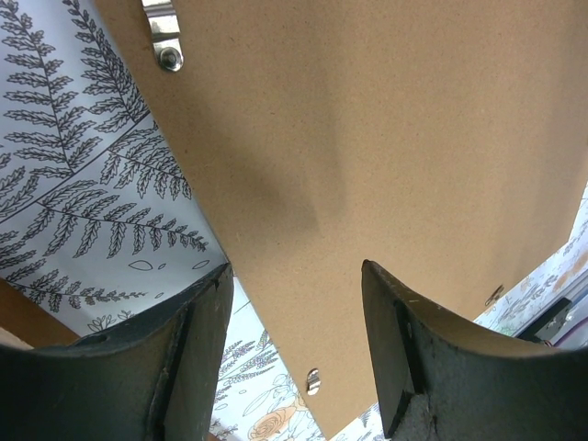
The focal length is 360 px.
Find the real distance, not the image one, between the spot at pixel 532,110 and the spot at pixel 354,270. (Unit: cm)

15cm

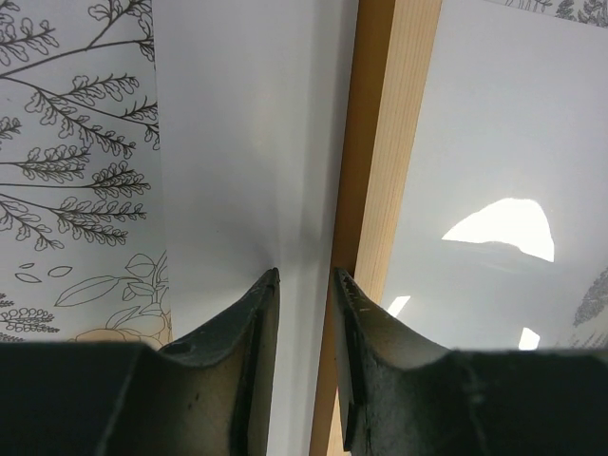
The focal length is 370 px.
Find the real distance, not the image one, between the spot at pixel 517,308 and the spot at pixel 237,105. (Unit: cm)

24cm

